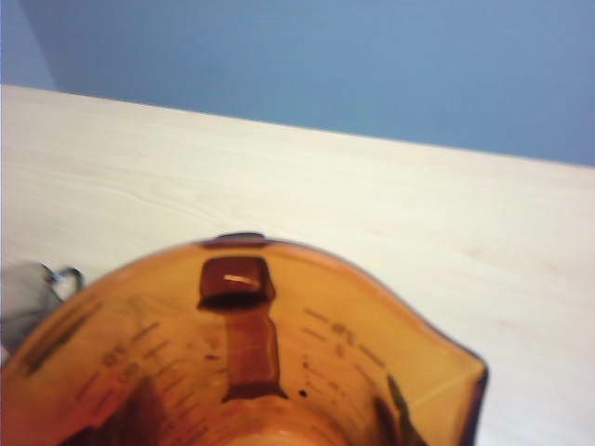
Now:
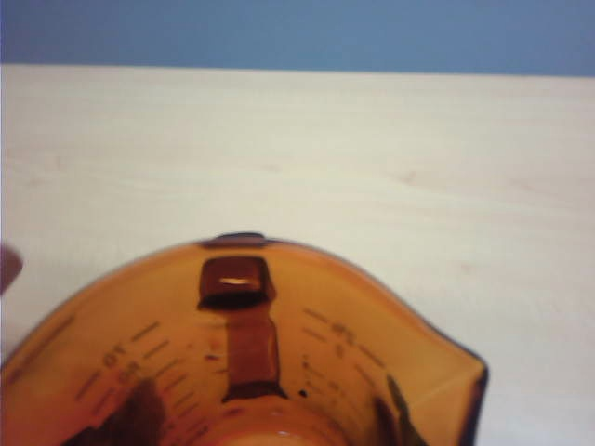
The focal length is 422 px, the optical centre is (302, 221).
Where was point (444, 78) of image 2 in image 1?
[511, 156]
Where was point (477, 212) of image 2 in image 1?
[519, 286]
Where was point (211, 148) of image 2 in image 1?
[333, 208]
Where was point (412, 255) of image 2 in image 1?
[471, 313]
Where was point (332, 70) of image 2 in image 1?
[420, 138]
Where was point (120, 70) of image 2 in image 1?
[254, 120]
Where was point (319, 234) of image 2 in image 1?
[411, 290]
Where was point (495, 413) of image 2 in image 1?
[508, 417]
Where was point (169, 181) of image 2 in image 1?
[309, 234]
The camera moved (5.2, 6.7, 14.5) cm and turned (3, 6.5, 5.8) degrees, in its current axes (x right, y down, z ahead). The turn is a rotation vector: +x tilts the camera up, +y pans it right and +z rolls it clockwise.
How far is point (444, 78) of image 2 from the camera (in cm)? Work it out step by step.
In image 1: (511, 156)
Lens distortion: small
Corrected for the turn = (511, 156) rotated by (-3, -6.5, -5.8) degrees = (447, 164)
Disparity in y = 164 - 78 = 86 px
Pixels from centre = 164 - 221 = -57 px
Depth = (focal length * move down - pixels from centre * move ahead) / disparity = (422 * 6.7 - (-57) * 14.5) / 86 = (2827.4 - (-826.5)) / 86 = 3653.9 / 86 = 42.5 cm
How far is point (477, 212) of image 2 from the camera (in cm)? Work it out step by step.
In image 1: (519, 286)
Lens distortion: small
Corrected for the turn = (519, 286) rotated by (-3, -6.5, -5.8) degrees = (469, 286)
Disparity in y = 286 - 212 = 74 px
Pixels from centre = 286 - 221 = 65 px
Depth = (focal length * move down - pixels from centre * move ahead) / disparity = (422 * 6.7 - 65 * 14.5) / 74 = (2827.4 - 942.5) / 74 = 1884.9 / 74 = 25.5 cm
